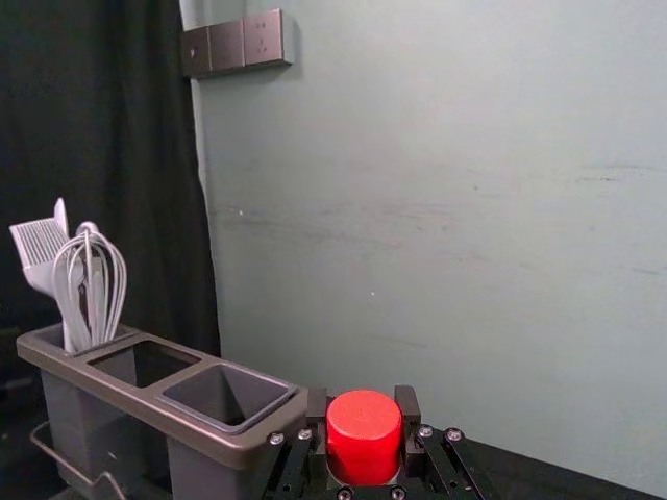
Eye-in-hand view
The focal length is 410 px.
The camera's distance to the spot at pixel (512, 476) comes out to 0.385 m.
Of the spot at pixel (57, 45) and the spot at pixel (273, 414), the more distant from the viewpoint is the spot at pixel (57, 45).
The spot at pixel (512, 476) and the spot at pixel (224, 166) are 0.779 m apart.
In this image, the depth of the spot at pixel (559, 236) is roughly 0.622 m.
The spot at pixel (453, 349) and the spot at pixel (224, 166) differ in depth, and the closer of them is the spot at pixel (453, 349).
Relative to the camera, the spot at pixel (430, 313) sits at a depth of 0.745 m.
